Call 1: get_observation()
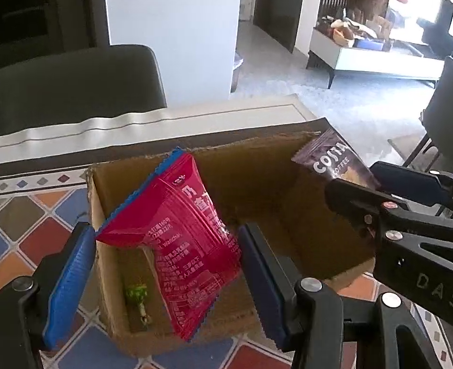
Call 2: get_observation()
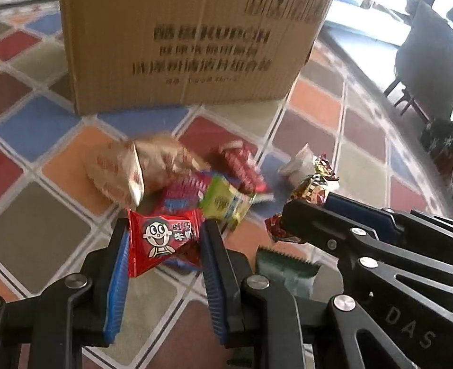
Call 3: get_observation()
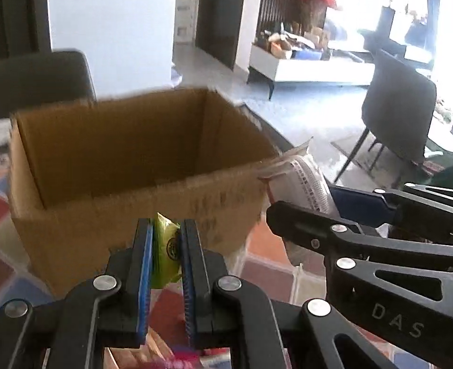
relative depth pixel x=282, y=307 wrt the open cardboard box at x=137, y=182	-30.7 centimetres
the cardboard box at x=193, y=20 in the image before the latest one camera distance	19.2 centimetres
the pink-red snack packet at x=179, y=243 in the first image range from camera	11.6 centimetres
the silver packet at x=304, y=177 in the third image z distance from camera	15.9 centimetres
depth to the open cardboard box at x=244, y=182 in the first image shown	31.4 centimetres
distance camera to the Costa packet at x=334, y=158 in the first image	17.1 centimetres
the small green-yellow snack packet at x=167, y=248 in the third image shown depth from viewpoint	11.4 centimetres
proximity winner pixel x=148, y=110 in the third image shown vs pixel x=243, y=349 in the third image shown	Pixel x=243, y=349 in the third image shown
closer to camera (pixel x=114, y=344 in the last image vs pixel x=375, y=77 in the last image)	Pixel x=114, y=344 in the last image
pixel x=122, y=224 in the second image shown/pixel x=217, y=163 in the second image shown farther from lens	Pixel x=217, y=163 in the second image shown
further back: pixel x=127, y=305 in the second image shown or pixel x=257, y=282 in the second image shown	Pixel x=127, y=305 in the second image shown
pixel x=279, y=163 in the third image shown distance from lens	16.2 centimetres
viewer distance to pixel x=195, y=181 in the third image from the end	12.3 centimetres
